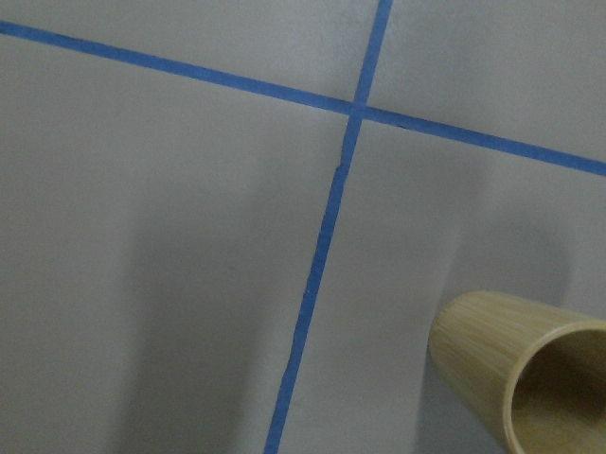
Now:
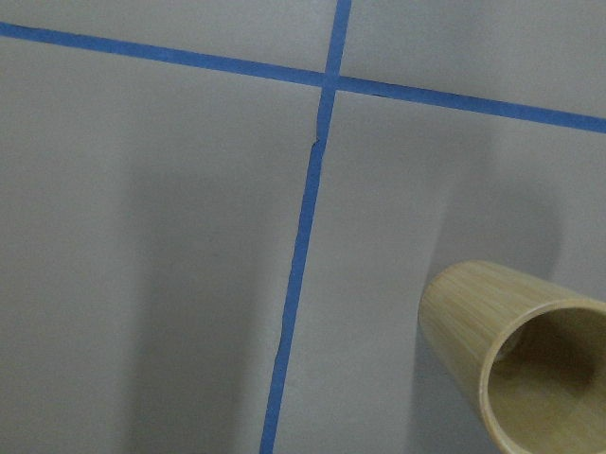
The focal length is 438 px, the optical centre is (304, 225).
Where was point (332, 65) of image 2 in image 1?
[361, 96]
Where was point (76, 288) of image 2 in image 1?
[91, 290]
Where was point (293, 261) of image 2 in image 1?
[308, 279]
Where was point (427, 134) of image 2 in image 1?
[446, 167]
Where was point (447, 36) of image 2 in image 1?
[469, 78]
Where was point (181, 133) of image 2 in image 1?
[210, 148]
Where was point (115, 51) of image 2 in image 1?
[155, 66]
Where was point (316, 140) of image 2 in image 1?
[340, 164]
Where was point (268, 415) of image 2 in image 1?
[271, 434]
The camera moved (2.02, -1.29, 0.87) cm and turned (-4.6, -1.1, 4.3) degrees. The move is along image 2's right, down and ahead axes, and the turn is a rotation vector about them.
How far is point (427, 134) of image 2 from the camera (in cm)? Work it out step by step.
Match in image 1: (446, 167)
Lens distortion: small
Without the rotation = (446, 167) rotated by (4.6, 1.1, -4.3) degrees = (451, 119)
Disparity in x = 451 − 427 = 24 px
Pixels from centre = 451 − 304 = 147 px
Depth = (focal length × move right − pixels from centre × move ahead) / disparity = (438 × 2.02 − 147 × 0.87) / 24 = (884.76 − 127.89) / 24 = 756.87 / 24 = 31.5 cm
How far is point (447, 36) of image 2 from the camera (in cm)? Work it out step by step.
Match in image 1: (469, 78)
Lens distortion: small
Without the rotation = (469, 78) rotated by (4.6, 1.1, -4.3) degrees = (471, 24)
Disparity in x = 471 − 447 = 24 px
Pixels from centre = 471 − 304 = 167 px
Depth = (focal length × move right − pixels from centre × move ahead) / disparity = (438 × 2.02 − 167 × 0.87) / 24 = (884.76 − 145.29) / 24 = 739.47 / 24 = 30.8 cm
